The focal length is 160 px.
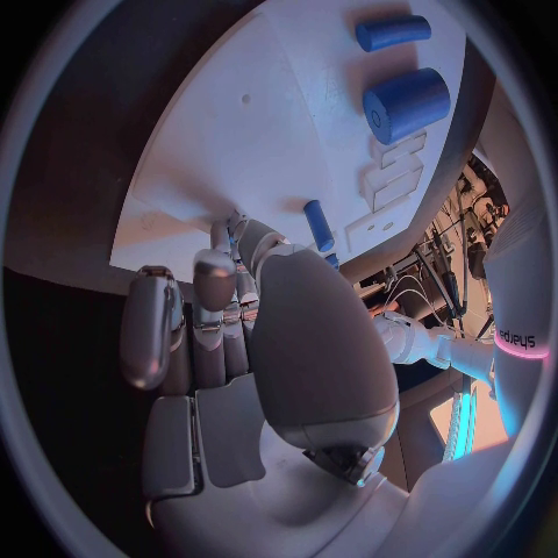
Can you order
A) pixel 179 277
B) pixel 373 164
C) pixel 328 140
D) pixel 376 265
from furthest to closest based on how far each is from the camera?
pixel 376 265 > pixel 179 277 > pixel 373 164 > pixel 328 140

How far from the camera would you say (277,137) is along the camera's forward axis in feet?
0.29

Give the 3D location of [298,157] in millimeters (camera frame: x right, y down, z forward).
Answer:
(18, -75, 106)

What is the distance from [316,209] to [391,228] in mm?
225

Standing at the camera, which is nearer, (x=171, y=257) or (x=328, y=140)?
(x=328, y=140)

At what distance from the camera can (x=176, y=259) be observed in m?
0.17

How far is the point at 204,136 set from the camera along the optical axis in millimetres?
75

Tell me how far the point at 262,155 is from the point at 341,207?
0.386 feet

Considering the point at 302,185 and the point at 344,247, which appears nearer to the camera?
the point at 302,185

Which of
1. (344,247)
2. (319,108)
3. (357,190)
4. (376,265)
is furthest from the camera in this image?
(376,265)

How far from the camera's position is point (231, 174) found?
4.10 inches

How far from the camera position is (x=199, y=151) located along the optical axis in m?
0.08

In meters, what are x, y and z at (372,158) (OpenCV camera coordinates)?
(0.095, -0.094, 0.117)

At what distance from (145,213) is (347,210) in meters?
0.22

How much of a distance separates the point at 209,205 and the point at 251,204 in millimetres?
37

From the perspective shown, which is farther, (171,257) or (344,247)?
(344,247)

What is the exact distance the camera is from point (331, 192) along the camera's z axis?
0.15 meters

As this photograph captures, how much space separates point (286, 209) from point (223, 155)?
8.0 cm

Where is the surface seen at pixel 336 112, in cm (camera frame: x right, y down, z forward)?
(4.3, -9.2, 7.9)

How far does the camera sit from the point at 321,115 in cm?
8.1

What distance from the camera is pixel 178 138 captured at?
0.07 meters

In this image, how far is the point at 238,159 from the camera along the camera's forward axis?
96 mm
